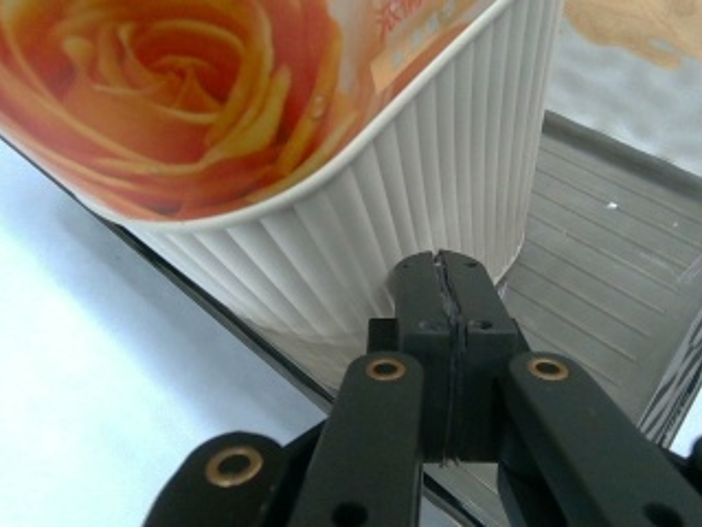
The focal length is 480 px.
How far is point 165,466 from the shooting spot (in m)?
0.173

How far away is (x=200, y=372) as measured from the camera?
0.185 m

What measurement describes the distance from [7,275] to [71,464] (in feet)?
0.318

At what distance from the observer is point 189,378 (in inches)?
7.29

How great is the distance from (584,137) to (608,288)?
68mm

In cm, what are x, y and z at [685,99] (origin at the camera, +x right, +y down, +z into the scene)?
(11.5, -5.6, 15.3)

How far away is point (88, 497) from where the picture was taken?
17.4cm

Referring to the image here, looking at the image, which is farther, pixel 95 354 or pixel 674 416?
pixel 95 354

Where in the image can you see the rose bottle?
(369,220)

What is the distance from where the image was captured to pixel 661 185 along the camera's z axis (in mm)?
174

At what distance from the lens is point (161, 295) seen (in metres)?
0.204

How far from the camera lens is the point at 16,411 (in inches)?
7.71

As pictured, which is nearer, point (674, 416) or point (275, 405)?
point (674, 416)

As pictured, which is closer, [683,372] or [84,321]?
[683,372]

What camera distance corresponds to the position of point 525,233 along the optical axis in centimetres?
17.9

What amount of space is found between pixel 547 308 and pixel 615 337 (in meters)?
0.024

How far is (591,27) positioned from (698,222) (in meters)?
0.081

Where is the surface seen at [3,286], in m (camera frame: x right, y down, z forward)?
(-0.153, 0.010, 0.225)
